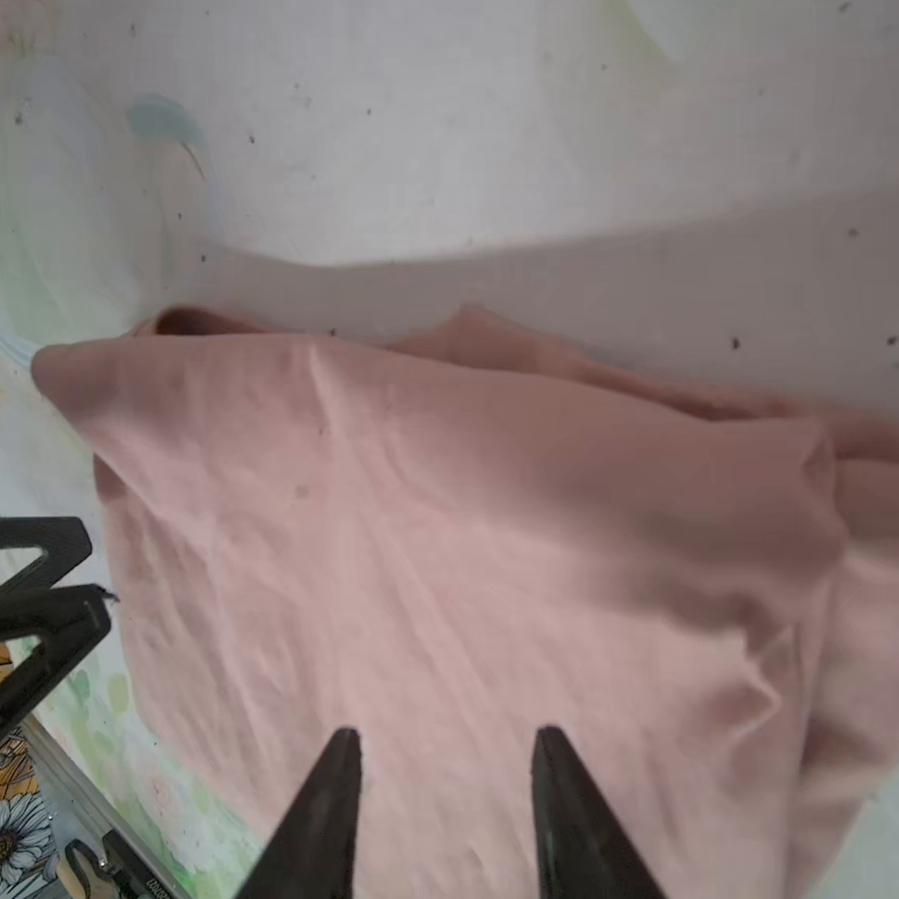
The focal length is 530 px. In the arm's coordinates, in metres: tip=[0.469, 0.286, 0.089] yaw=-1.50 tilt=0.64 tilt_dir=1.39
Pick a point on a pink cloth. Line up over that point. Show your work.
Pink cloth: at (446, 540)
Going straight down, the gripper lands at: (530, 645)
Offset right in the image ≈ -0.021 m
Offset up in the image ≈ 0.021 m
Image right, in the arm's axes = (cos(yaw), sin(yaw)) = (cos(-1.50), sin(-1.50)) = (0.071, -0.997)
Image up, in the arm's axes = (-sin(yaw), cos(yaw)) = (0.997, 0.071)
Move = offset right · image right + offset up · image up = -0.021 · (0.071, -0.997) + 0.021 · (0.997, 0.071) = (0.019, 0.022) m
Target = tip + move = (0.469, 0.286) + (0.019, 0.022) = (0.488, 0.308) m
Length of the move = √(0.019² + 0.022²) = 0.029 m
Already lined up (within 0.02 m)? 0.029 ≥ 0.02, so no
